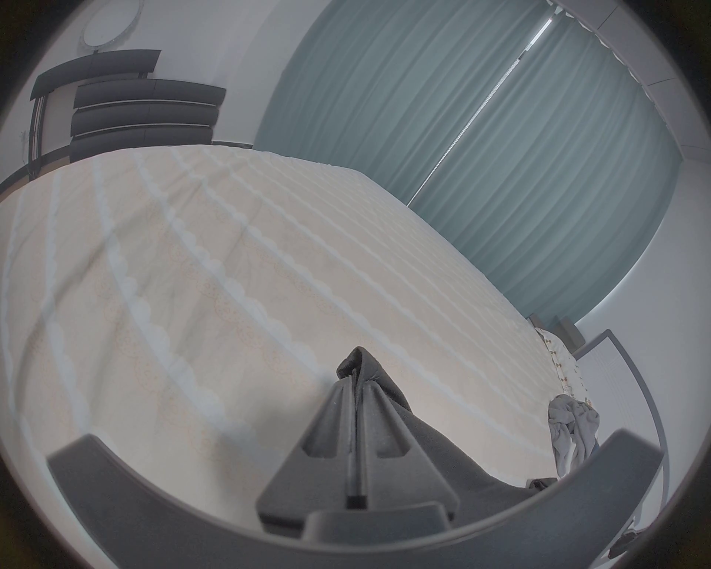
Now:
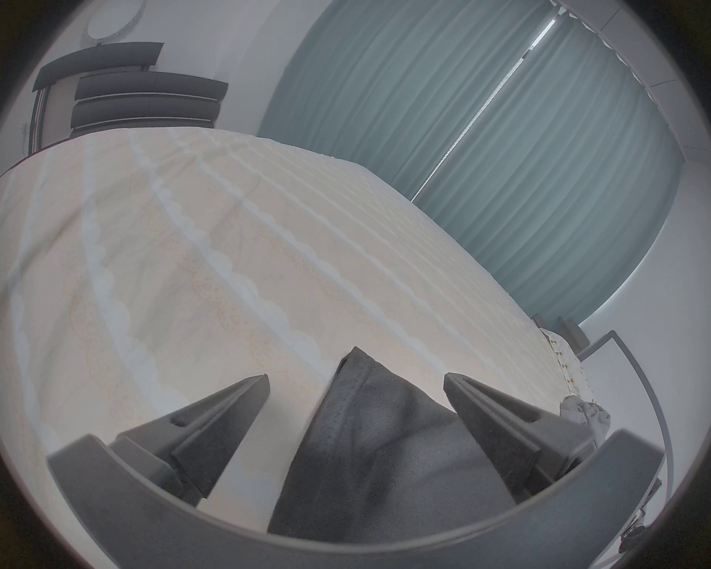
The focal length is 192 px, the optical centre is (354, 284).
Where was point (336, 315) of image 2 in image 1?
[328, 327]
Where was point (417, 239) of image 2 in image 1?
[409, 246]
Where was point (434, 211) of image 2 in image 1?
[432, 212]
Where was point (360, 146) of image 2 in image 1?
[358, 149]
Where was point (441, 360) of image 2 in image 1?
[421, 363]
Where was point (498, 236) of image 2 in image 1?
[495, 236]
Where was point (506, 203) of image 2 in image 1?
[502, 204]
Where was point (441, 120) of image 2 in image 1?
[437, 122]
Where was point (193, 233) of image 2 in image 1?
[209, 263]
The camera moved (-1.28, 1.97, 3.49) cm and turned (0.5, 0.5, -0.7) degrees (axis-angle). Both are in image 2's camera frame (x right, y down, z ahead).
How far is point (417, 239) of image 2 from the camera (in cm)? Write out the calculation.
In image 1: (409, 246)
Lens distortion: small
With the camera's turn undone = (409, 246) rotated by (-0.5, -0.5, 0.7) degrees = (408, 248)
Disparity in x = 408 − 417 = -9 px, too small to triangulate
Depth ≈ 46.0 cm
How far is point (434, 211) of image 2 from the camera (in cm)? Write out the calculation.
In image 1: (432, 212)
Lens distortion: small
With the camera's turn undone = (432, 212) rotated by (-0.5, -0.5, 0.7) degrees = (431, 215)
Disparity in y = 215 − 211 = 4 px, too small to triangulate
Depth ≈ 121.5 cm
